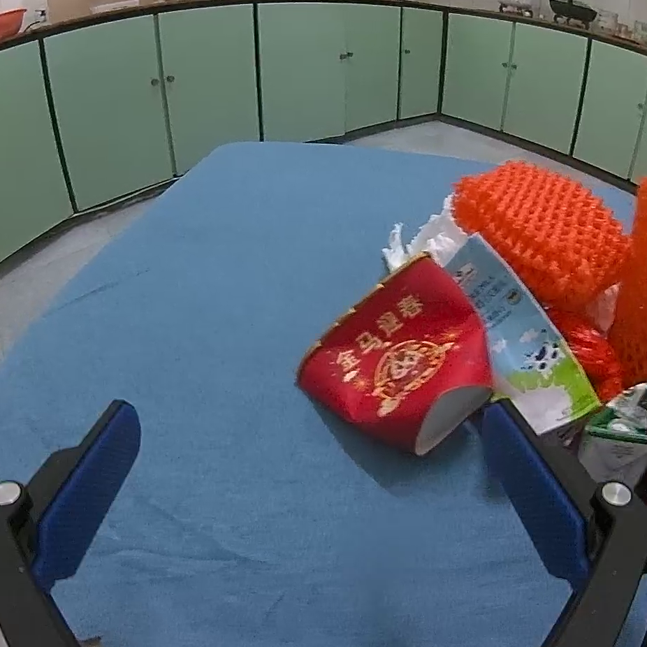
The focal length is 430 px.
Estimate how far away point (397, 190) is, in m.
0.419
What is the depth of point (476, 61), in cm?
211.3
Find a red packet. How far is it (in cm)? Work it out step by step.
Pixel: (400, 367)
Opposite edges: (345, 420), (472, 306)
Span in the image = sqrt((472 - 345)^2 + (420 - 306)^2) = 171 px
Real span: about 8.4 cm
Depth = focal length * real span / span in the image = 430 * 8.4 / 171 = 21.1 cm
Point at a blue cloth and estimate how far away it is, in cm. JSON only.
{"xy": [268, 553], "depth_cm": 16.0}
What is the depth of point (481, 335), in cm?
19.8
